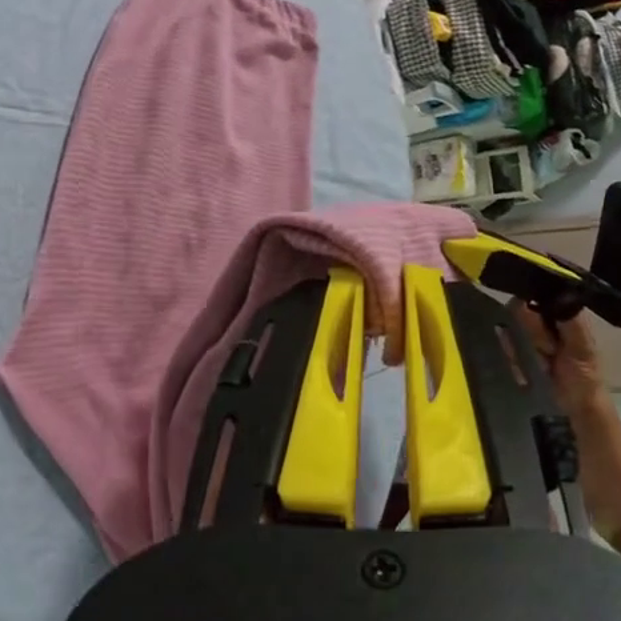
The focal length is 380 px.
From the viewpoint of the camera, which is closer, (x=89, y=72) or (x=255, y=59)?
(x=89, y=72)

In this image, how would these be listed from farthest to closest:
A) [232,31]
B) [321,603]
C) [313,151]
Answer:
[313,151], [232,31], [321,603]

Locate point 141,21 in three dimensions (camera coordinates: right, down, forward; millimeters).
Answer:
(-172, -260, 274)

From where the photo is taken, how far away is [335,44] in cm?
48.9

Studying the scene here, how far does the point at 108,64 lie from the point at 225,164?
152 millimetres

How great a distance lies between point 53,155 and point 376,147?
0.475m

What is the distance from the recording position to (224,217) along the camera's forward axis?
365 mm

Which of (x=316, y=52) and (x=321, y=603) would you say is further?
(x=316, y=52)

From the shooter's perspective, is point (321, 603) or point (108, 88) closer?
point (321, 603)

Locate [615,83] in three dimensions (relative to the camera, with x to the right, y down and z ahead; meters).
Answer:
(1.388, -1.059, 1.162)

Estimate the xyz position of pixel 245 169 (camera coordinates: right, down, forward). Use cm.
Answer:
(-7.3, -14.8, 38.7)

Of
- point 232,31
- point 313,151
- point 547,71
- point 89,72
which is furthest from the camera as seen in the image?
point 547,71

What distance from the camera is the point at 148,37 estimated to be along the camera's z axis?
11.21 inches

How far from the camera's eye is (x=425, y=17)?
1.132 m

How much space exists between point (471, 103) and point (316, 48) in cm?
141.5

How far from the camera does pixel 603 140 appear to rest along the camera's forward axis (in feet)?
4.897

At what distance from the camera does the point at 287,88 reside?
424 millimetres

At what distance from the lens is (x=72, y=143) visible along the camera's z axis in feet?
0.853

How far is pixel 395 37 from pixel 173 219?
1418 mm

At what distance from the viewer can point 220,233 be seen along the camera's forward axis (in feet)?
1.186

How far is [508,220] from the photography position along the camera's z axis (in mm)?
2146

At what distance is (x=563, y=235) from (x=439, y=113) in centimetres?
116.3

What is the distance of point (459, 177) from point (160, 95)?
68.88 inches
